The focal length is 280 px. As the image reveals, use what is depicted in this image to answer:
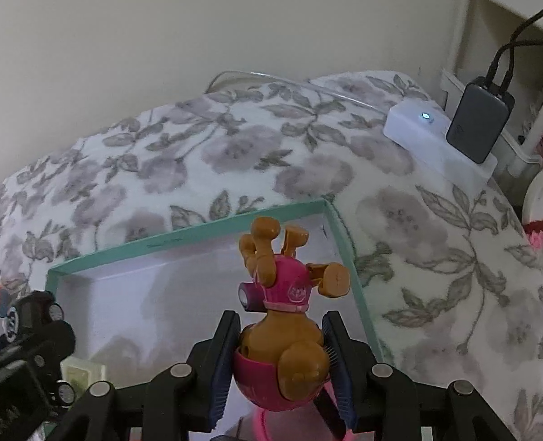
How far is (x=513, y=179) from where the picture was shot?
25.9 centimetres

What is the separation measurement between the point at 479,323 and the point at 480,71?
0.459m

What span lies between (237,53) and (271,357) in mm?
365

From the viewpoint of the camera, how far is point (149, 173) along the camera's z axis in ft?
0.852

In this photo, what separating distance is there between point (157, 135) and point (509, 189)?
455 mm

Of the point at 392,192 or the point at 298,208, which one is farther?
the point at 392,192

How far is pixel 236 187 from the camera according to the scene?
23.5cm

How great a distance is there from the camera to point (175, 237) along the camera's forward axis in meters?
0.183

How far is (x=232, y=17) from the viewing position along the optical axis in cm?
28.2

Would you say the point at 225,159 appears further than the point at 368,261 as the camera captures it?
Yes

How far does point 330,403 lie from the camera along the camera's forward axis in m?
0.119

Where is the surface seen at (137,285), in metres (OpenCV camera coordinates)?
(-0.102, 0.048, 0.189)

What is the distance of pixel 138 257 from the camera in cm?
19.0

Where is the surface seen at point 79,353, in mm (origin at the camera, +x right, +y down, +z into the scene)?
(-153, 100, 161)

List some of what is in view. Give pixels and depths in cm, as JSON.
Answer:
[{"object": "dark grey charger", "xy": [479, 121], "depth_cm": 16.7}, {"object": "plain cream wall", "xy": [183, 17], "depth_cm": 26.9}, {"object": "white power strip", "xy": [431, 135], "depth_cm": 21.5}]

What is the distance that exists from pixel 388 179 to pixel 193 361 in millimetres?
210

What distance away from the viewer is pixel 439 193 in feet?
0.698

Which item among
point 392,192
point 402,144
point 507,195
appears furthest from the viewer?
point 507,195
